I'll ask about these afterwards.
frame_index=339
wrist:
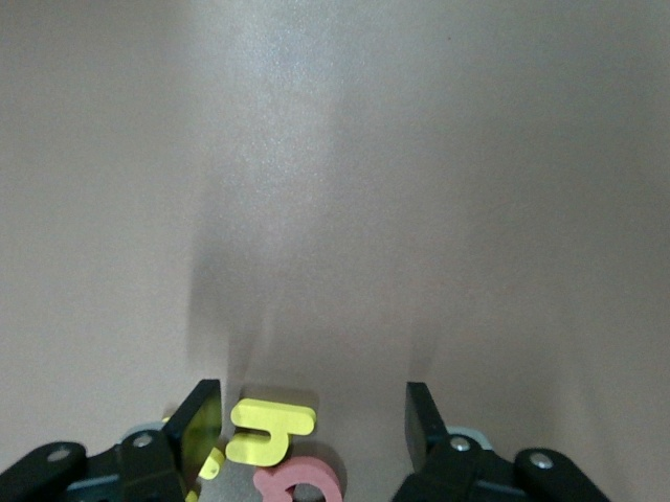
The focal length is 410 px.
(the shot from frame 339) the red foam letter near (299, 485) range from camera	0.17 m
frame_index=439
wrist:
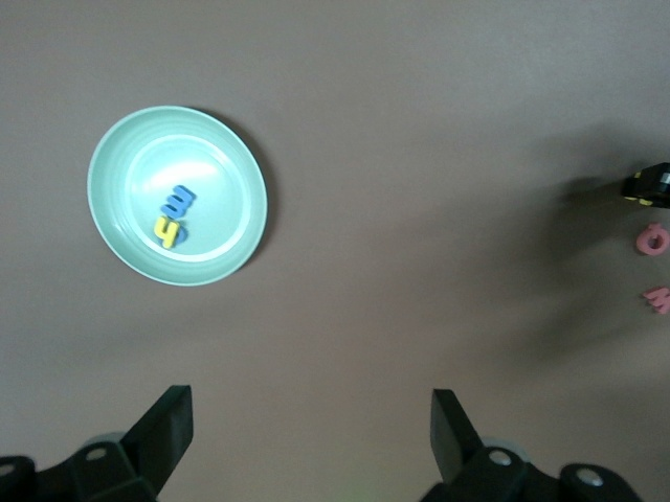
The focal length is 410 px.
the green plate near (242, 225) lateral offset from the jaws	left 0.10 m
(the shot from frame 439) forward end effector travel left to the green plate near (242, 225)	0.31 m
